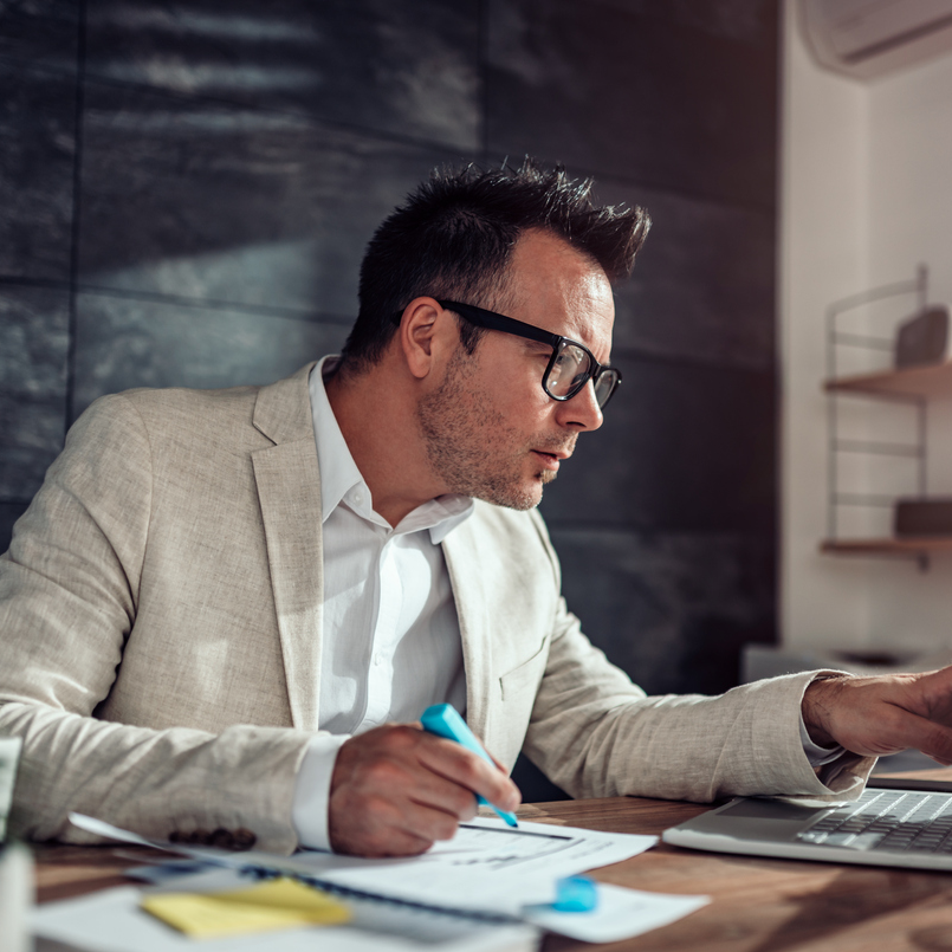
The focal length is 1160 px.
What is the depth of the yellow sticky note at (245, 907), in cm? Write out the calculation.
Edges: (157, 918), (336, 898)
Real span: about 9.8 cm
Span in pixels = sqrt((336 - 157)^2 + (918 - 898)^2) = 180 px
Depth = focal length * real span / span in pixels = 1160 * 9.8 / 180 = 63.2 cm
